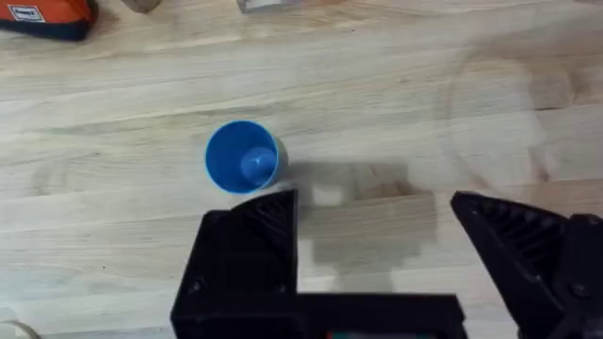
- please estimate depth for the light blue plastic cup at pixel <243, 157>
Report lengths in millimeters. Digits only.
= 448
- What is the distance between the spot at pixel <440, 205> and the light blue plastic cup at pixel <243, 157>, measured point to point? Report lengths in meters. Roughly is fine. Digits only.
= 0.26
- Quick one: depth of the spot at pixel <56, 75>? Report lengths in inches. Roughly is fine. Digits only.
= 19
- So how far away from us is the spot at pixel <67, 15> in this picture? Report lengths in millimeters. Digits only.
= 452
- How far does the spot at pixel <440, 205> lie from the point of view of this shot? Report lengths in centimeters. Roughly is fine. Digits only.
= 43
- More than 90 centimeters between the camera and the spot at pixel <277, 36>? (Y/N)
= N
